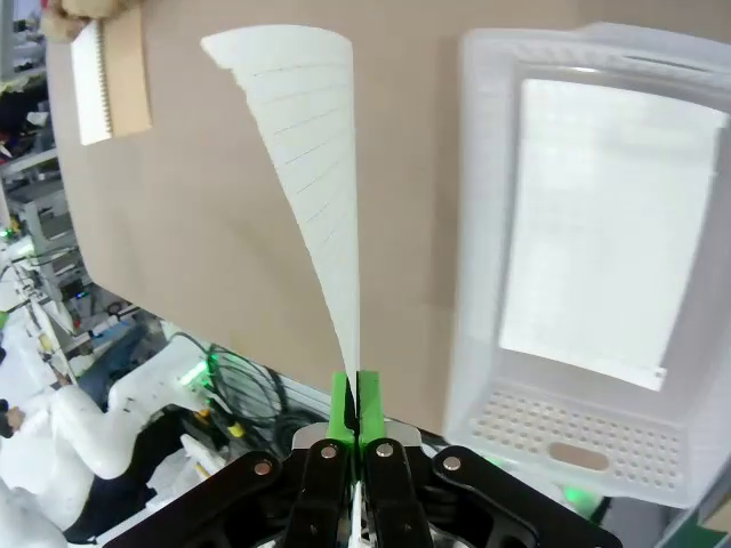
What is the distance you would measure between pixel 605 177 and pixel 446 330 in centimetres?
18.8

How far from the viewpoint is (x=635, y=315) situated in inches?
10.08

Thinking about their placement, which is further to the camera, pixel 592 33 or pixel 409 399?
pixel 409 399

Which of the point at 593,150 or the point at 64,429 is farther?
the point at 64,429

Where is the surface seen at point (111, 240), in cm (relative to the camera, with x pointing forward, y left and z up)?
(69.1, 49.1, 8.3)

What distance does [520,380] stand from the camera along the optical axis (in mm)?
335

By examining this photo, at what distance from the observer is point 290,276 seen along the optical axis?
442mm

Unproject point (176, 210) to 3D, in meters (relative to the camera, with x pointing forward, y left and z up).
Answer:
(0.518, 0.258, 0.099)

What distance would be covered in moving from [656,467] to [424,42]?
364mm

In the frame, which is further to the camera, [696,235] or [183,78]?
[183,78]

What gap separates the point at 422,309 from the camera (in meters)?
0.365

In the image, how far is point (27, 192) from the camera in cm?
183.5

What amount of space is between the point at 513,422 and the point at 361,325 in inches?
6.98

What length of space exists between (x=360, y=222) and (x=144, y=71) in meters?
0.375

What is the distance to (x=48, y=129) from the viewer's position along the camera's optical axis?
7.488 feet

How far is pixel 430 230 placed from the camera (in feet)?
1.072

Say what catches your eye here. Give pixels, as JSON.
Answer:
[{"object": "sheet", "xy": [313, 171]}]

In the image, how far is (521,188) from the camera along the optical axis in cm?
26.9
